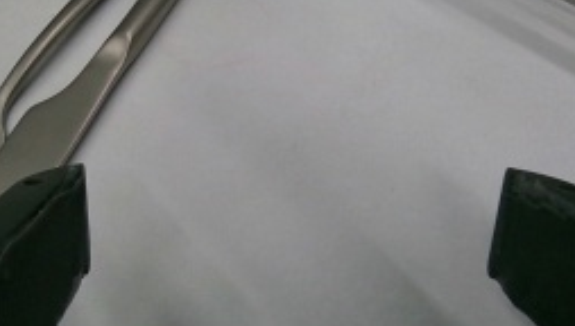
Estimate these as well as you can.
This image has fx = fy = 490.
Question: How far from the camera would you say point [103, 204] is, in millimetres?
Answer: 127 millimetres

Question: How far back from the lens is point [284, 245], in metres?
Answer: 0.123 metres

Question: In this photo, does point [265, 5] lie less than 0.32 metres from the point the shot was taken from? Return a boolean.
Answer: True

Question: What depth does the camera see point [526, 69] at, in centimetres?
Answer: 16.0 centimetres

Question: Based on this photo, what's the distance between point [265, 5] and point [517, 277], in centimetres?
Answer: 12.3 centimetres

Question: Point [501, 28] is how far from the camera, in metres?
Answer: 0.170 metres

